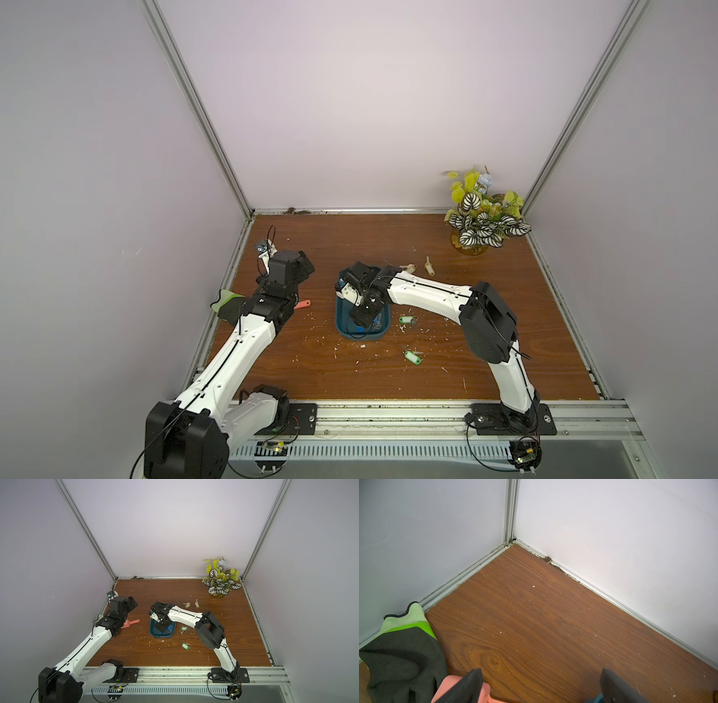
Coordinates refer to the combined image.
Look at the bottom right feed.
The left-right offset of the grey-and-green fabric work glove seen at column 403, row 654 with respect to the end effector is 9.6 inches to the left.
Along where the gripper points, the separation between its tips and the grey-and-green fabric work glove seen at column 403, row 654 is 3.8 inches.
